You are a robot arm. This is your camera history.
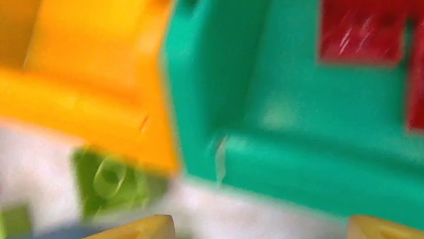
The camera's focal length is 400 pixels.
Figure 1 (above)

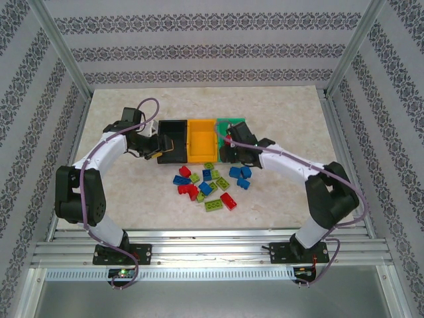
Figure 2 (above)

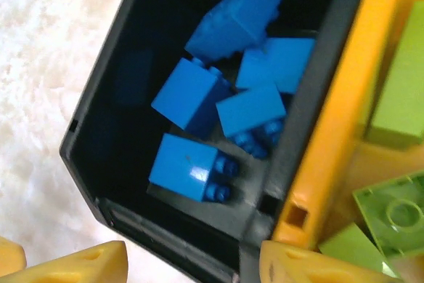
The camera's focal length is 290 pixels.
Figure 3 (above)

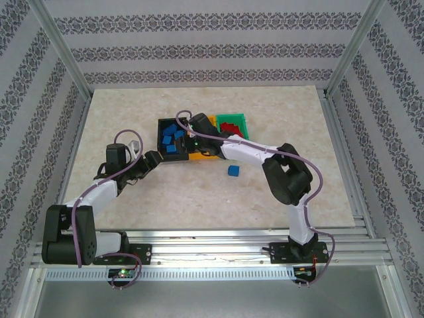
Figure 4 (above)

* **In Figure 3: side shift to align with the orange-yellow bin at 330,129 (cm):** right: 5
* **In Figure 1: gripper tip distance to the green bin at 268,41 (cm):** 11
